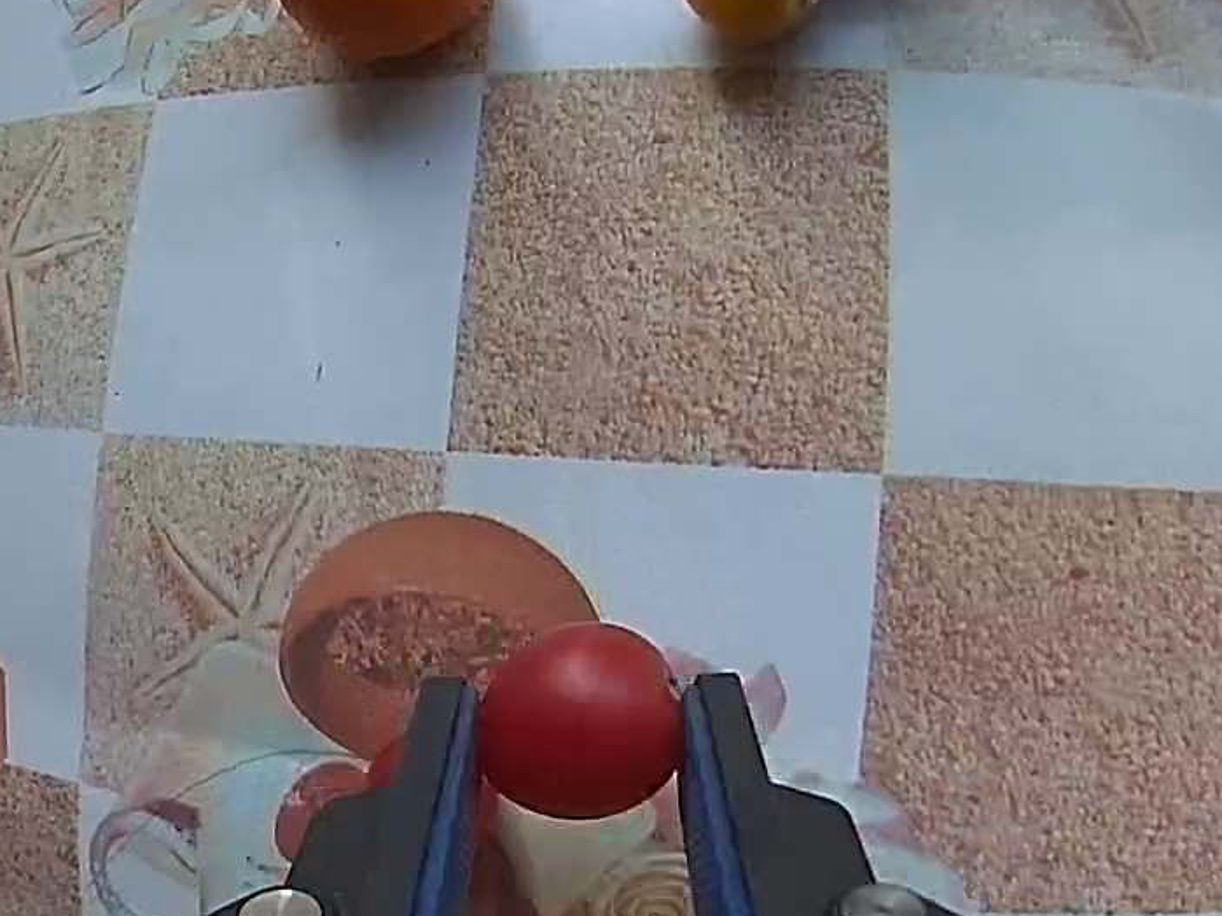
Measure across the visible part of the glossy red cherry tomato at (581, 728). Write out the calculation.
Actual size ≈ 2.2 cm
Edges: (581, 624), (581, 820)
Apparent size = 820 - 624 = 196 px
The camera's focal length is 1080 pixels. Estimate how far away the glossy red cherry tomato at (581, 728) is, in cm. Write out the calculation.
Distance = focal length × actual size / apparent size = 1080 × 2.2 / 196 = 12.1 cm
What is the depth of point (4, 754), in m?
0.18
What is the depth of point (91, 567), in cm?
17.8
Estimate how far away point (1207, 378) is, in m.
0.14
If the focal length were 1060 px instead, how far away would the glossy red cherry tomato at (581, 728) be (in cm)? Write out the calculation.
Distance = focal length × actual size / apparent size = 1060 × 2.2 / 196 = 11.9 cm
